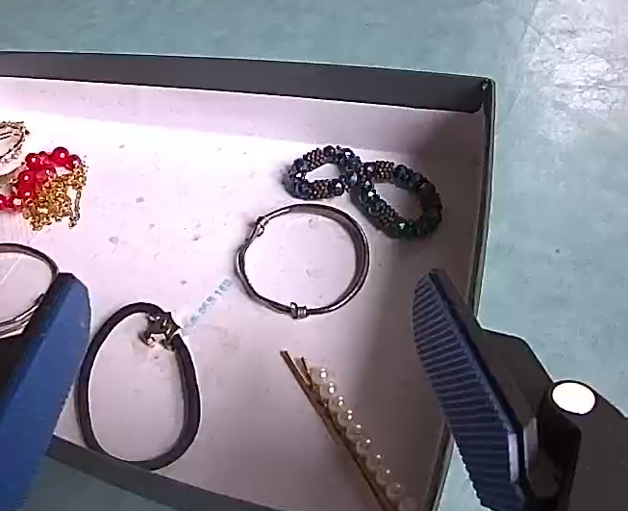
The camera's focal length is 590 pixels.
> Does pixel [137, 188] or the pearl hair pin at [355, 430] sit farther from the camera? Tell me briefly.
Pixel [137, 188] is farther.
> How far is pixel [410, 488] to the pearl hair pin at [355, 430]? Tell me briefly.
About 0.024 metres.
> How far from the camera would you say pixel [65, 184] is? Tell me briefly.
Somewhere near 0.252 metres.
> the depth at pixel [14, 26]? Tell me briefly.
Somewhere near 0.381 metres.
